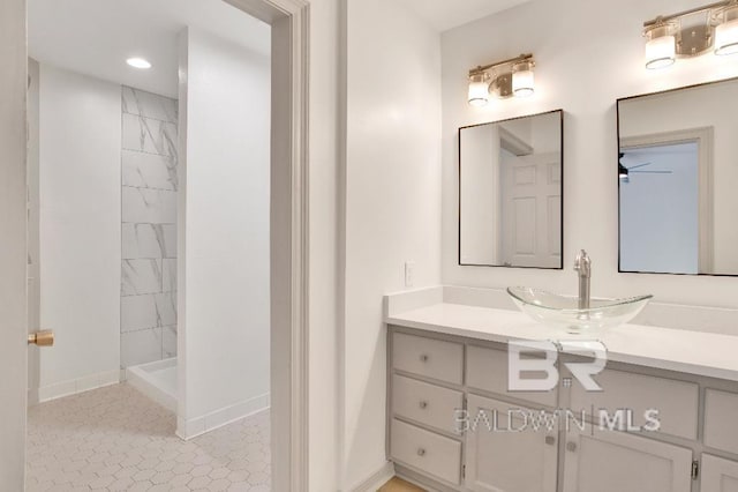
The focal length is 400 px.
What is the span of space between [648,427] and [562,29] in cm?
188

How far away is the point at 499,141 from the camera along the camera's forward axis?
2262 millimetres

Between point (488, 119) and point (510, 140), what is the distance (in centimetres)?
20

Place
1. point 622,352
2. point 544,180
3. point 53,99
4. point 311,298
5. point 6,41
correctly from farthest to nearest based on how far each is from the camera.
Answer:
point 53,99, point 544,180, point 311,298, point 622,352, point 6,41

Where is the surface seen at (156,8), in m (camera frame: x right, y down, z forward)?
(-1.23, -1.37, 2.32)

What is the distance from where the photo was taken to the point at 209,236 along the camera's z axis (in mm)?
2652

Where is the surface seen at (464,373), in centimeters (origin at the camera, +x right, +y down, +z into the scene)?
(43, 58, 181)

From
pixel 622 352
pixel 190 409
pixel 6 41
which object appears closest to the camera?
pixel 6 41

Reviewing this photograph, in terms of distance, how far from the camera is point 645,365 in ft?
4.50

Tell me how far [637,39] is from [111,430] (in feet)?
12.2

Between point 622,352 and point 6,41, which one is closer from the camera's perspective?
point 6,41

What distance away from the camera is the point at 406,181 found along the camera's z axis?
2.18 metres

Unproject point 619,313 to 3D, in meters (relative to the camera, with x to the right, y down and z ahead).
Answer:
(0.97, 0.26, 1.55)

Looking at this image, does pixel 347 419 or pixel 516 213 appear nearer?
pixel 347 419

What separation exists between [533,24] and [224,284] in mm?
2447

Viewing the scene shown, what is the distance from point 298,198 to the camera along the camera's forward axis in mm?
1634

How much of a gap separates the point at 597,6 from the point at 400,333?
188cm

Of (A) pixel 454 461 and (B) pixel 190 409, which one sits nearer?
(A) pixel 454 461

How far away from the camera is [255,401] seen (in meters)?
2.92

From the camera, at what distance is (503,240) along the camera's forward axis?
2.27 meters

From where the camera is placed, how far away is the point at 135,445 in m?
2.42

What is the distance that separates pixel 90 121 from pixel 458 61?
2986 mm

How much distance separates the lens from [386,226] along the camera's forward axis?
2051 mm
